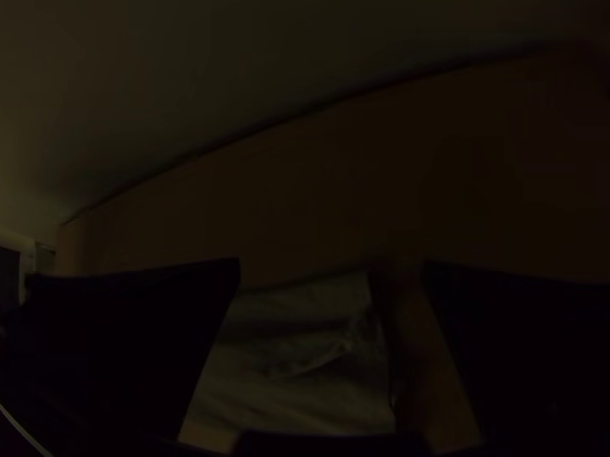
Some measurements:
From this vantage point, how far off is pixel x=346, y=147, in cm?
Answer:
29.2
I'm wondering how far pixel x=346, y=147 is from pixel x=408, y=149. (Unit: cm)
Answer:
6.5
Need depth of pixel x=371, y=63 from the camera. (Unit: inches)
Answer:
11.2
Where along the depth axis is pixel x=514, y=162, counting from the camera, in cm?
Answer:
21.4
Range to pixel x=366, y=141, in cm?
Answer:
28.4
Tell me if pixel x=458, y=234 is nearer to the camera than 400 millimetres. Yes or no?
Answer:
yes
